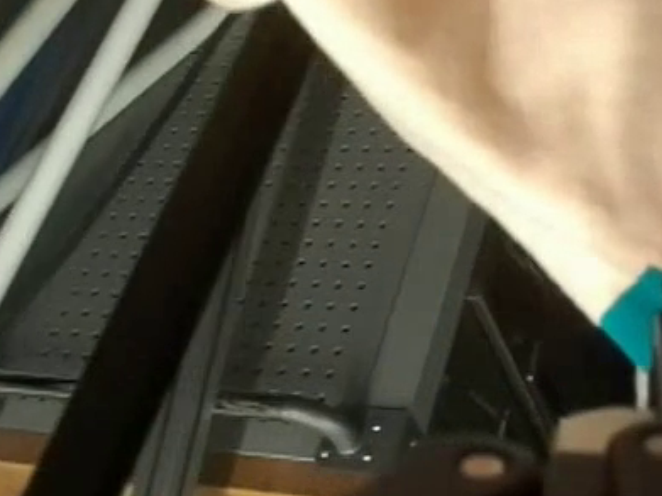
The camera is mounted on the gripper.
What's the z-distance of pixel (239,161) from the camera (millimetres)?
about 447 millimetres
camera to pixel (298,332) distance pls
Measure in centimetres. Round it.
about 123 centimetres
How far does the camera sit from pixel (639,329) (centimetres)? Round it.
about 16 centimetres
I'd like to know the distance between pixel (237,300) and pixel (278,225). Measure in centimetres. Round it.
about 18 centimetres
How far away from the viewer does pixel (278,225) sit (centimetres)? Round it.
about 134 centimetres
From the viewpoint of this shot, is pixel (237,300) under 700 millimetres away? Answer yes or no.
no
